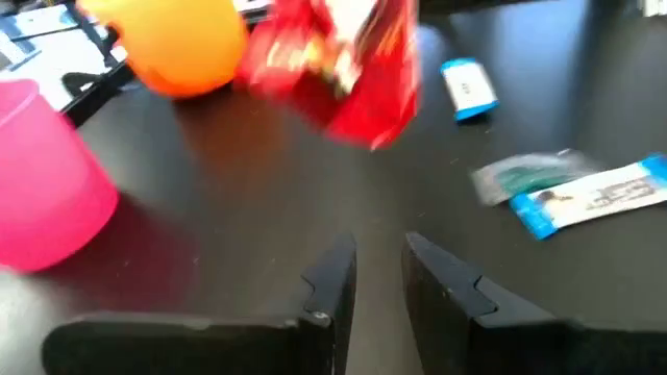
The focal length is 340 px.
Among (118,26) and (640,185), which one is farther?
(118,26)

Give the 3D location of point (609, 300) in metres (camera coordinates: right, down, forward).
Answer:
(0.147, 0.059, 0.180)

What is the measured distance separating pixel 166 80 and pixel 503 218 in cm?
40.2

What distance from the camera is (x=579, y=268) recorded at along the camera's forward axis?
0.639 ft

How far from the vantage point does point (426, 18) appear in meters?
0.463

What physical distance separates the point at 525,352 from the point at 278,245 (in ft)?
0.730

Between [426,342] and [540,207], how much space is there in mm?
178

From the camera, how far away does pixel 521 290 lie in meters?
0.194

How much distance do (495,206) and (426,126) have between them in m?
0.107

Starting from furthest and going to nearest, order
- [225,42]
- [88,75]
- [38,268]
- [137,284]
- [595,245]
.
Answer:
1. [88,75]
2. [225,42]
3. [38,268]
4. [137,284]
5. [595,245]

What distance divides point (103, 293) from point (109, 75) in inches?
16.85

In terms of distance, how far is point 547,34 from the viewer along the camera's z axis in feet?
1.219

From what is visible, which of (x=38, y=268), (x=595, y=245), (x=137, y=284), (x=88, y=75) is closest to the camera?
(x=595, y=245)

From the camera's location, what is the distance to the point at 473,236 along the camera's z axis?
0.223 meters

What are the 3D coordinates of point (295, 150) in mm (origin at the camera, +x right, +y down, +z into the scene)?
(-40, -39, 328)

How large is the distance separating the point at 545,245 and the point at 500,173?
0.189ft

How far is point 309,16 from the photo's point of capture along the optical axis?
127 mm

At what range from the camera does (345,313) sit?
0.240 ft

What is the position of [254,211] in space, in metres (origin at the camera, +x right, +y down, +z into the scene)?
(-0.069, 0.018, 0.284)

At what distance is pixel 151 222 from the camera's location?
11.93 inches

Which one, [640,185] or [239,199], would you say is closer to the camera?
[640,185]

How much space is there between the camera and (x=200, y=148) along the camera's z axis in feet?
1.209

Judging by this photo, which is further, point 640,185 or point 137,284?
point 137,284
